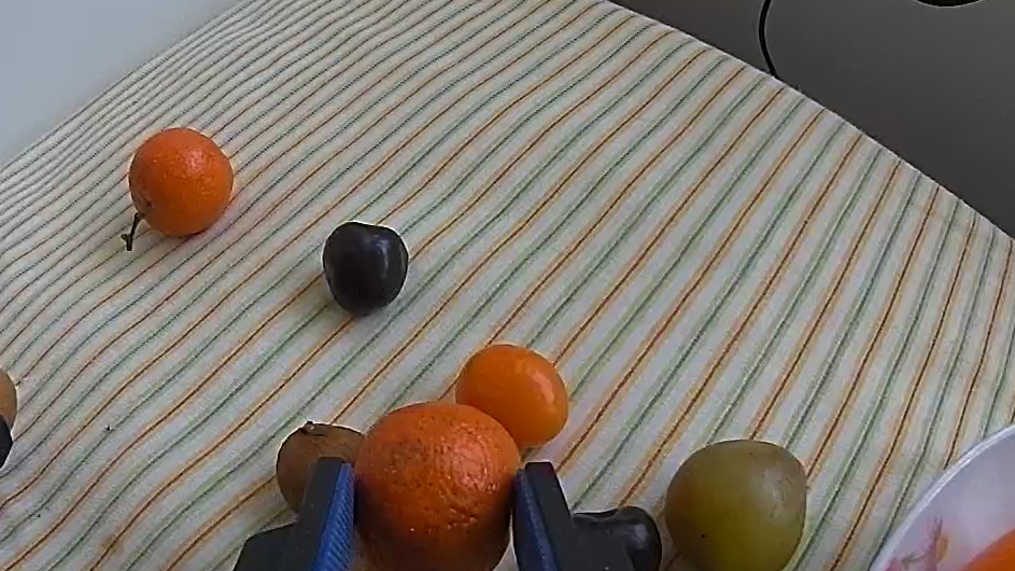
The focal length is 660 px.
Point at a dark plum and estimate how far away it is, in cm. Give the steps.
Position in the image: (364, 264)
Edge pixels: (365, 222), (365, 315)
Size in the image = 315 - 222 = 93 px
True size: about 2.6 cm
Distance from the camera = focal length * true size / size in the image = 660 * 2.6 / 93 = 18.5 cm
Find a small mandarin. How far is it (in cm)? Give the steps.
Position in the image: (515, 395)
Edge pixels: (471, 356), (563, 428)
Size in the image = sqrt((563 - 471)^2 + (428 - 356)^2) = 117 px
True size: about 2.8 cm
Distance from the camera = focal length * true size / size in the image = 660 * 2.8 / 117 = 15.8 cm
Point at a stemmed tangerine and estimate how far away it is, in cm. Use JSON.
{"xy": [181, 178], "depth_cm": 20.4}
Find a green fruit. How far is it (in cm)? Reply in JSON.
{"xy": [737, 510], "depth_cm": 12.2}
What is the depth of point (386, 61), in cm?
26.2
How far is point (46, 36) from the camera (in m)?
0.254
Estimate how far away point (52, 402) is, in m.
0.186
